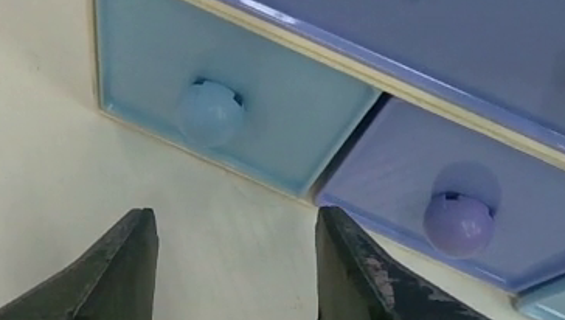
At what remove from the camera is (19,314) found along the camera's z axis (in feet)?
0.284

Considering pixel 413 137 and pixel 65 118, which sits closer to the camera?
pixel 413 137

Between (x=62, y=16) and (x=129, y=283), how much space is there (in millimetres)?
153

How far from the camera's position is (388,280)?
10.1cm

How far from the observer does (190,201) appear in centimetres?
21.6

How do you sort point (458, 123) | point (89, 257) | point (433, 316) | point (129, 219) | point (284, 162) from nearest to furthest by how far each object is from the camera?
point (433, 316) → point (89, 257) → point (129, 219) → point (458, 123) → point (284, 162)

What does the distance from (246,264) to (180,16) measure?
88mm

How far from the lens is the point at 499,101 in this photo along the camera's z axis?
0.146 meters

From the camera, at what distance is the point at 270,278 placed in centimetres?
21.2

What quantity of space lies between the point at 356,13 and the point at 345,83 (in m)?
0.026

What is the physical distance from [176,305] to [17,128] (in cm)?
7.7

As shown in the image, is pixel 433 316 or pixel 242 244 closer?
pixel 433 316

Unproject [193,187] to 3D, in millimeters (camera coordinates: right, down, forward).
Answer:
(-29, 9, 218)

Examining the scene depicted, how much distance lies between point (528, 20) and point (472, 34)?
0.036 feet

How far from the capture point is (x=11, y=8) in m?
0.229

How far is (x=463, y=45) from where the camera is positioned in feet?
0.436

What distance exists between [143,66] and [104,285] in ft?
0.323

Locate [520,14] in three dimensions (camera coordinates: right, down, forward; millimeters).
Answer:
(42, -26, 121)

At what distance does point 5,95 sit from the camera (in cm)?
21.6

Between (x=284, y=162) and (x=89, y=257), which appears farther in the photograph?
(x=284, y=162)

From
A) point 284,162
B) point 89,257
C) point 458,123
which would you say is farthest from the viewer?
point 284,162

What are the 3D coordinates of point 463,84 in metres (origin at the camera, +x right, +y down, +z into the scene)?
(0.038, -0.016, 0.145)

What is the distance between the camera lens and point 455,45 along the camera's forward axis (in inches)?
5.25
